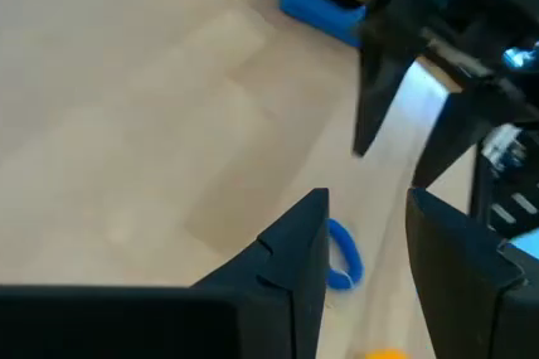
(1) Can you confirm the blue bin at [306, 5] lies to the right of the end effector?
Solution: nope
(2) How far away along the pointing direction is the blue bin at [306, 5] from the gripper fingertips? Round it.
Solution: The blue bin at [306, 5] is 0.35 meters ahead.
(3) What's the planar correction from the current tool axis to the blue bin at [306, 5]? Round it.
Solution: Go 0.03 meters to the left and 0.04 meters up.
